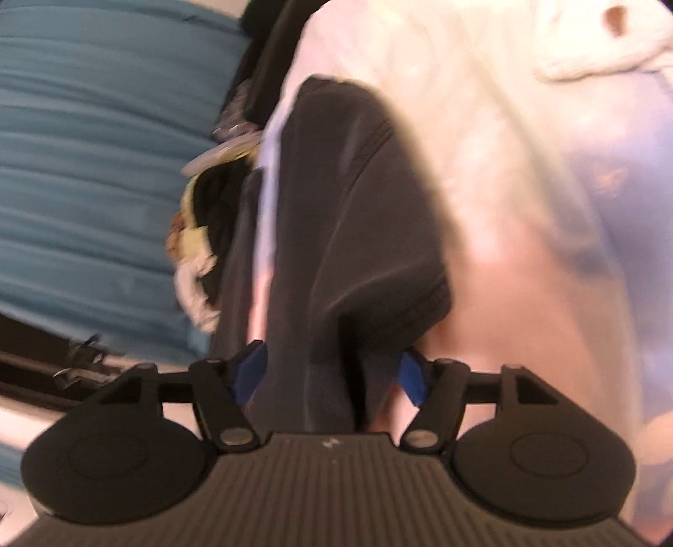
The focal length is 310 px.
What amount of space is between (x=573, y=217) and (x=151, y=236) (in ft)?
4.932

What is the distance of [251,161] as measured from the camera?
1.005 m

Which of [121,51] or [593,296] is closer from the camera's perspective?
[593,296]

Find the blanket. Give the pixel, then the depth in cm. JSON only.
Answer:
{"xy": [526, 168], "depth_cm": 15.3}

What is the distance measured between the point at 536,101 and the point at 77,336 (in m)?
1.604

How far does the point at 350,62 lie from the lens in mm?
319

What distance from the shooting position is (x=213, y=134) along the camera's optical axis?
123.6 cm

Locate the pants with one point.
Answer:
[353,219]

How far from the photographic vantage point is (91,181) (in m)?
1.059

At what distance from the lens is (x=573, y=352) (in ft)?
0.393

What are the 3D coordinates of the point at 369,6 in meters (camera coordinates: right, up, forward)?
(0.052, 0.356, 0.303)

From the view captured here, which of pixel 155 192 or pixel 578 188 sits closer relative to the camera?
pixel 578 188

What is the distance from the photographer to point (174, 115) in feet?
3.890

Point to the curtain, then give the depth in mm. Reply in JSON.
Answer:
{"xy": [97, 147], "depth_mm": 1028}

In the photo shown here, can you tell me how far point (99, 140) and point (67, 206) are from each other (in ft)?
1.084

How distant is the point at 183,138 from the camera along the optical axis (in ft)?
3.987

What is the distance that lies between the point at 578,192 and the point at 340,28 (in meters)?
0.410

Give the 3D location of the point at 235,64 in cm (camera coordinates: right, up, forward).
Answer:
(-47.8, 105.1, 126.8)

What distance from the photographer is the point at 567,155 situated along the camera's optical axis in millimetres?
130

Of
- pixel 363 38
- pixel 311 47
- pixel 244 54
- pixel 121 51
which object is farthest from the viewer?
pixel 244 54
